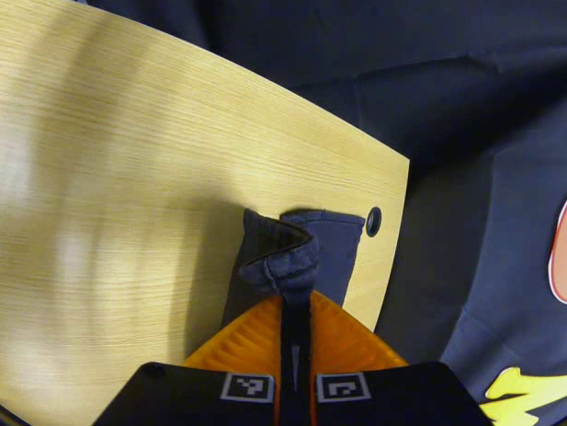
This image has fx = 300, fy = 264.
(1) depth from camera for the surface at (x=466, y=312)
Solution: 45.4 centimeters.
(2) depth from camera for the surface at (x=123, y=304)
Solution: 19.4 centimeters.
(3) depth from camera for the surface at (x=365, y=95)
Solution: 63.0 centimeters.
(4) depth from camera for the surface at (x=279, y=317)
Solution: 12.4 centimeters.
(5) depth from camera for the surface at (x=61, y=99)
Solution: 13.3 centimeters.
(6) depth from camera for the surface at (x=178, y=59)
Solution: 18.4 centimeters.
